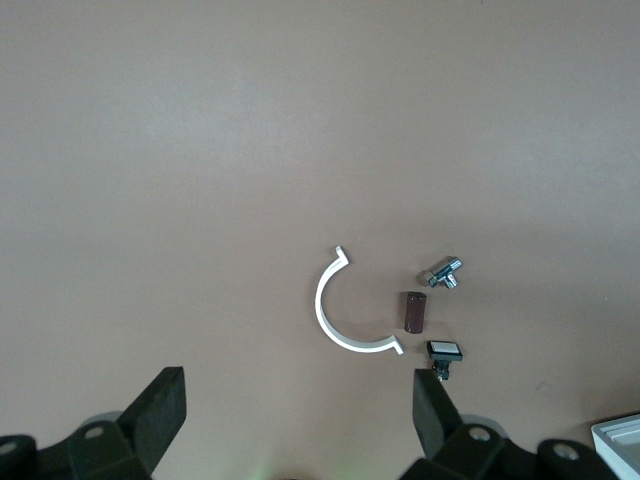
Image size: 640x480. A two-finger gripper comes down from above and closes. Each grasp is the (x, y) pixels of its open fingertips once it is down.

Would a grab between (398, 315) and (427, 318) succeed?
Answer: Yes

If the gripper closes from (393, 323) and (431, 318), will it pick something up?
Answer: Yes

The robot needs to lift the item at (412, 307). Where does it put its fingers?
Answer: [[398, 309], [428, 311]]

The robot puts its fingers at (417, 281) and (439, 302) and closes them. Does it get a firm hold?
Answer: No

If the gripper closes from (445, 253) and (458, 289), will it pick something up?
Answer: Yes

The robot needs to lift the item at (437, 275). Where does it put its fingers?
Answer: [[435, 259], [453, 290]]

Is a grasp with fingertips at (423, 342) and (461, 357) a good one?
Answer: Yes

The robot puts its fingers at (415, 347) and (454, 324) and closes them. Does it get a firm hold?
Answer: No

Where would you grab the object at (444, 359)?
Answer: [[427, 360], [463, 343]]

